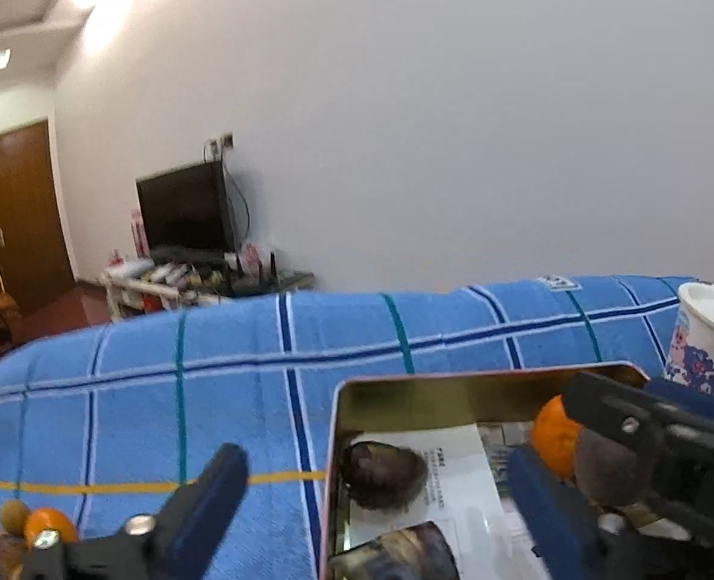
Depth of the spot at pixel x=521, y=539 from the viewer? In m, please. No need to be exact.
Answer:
0.14 m
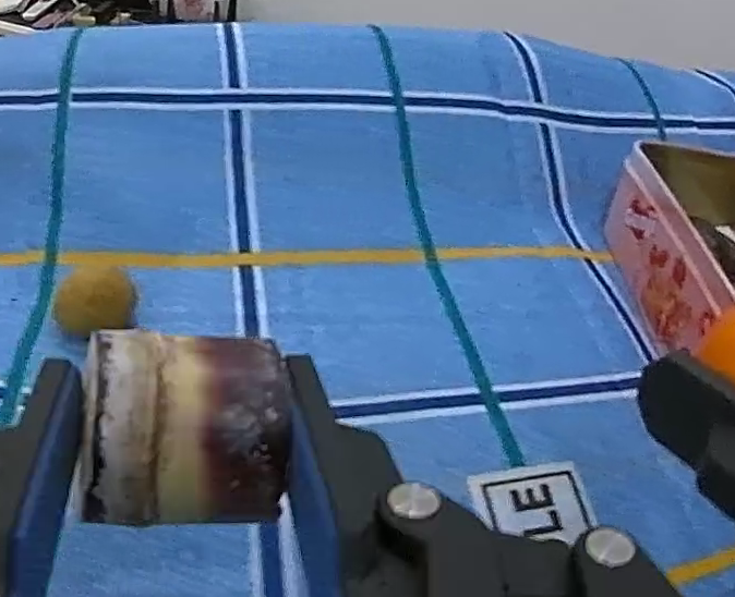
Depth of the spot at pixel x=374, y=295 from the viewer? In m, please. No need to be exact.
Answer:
0.26 m
